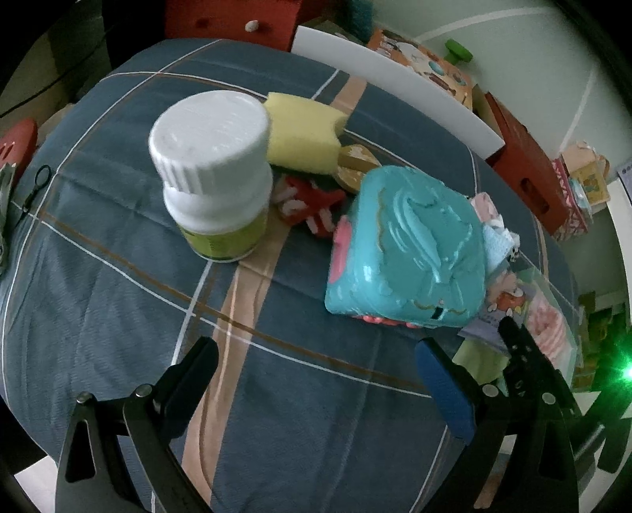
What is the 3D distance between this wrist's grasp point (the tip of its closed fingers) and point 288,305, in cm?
4.3

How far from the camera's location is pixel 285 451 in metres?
0.14

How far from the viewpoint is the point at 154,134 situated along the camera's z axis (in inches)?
2.69

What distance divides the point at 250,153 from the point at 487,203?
0.23 metres

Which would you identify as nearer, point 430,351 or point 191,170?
point 191,170

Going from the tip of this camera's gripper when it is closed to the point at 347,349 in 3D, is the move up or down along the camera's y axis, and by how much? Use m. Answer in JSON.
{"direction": "down", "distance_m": 0.022}

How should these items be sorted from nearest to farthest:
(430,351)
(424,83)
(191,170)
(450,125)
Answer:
(191,170), (430,351), (424,83), (450,125)

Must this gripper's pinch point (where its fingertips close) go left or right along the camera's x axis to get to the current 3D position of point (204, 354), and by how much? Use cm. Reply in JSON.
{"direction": "left", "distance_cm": 4.5}

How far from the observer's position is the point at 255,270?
167 mm

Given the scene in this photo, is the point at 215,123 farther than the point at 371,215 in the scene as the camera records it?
No

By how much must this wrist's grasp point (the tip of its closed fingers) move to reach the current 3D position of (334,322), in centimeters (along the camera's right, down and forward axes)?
(1.5, 0.2, 4.2)

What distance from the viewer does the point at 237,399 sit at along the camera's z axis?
5.55 inches

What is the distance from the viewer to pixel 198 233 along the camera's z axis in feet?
0.36

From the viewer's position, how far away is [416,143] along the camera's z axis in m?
0.25

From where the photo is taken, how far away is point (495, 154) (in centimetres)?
37.3

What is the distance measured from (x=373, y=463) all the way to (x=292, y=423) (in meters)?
0.08

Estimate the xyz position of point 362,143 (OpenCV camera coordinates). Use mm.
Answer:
(50, -133, 224)

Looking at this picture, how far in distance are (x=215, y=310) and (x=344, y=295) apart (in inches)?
3.42

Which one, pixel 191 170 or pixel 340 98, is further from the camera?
pixel 340 98

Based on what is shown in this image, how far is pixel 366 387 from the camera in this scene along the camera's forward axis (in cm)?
16.6

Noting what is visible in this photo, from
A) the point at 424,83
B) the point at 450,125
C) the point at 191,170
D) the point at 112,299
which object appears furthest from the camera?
the point at 450,125

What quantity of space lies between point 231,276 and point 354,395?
0.12m

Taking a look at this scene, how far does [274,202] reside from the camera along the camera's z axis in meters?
0.18

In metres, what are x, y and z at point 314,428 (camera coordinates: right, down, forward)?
(0.000, 0.112, 0.148)

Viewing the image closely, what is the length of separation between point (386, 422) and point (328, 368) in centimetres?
7.1

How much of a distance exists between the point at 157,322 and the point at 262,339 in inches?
2.97

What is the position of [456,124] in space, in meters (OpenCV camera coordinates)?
(0.247, -0.256, 0.310)
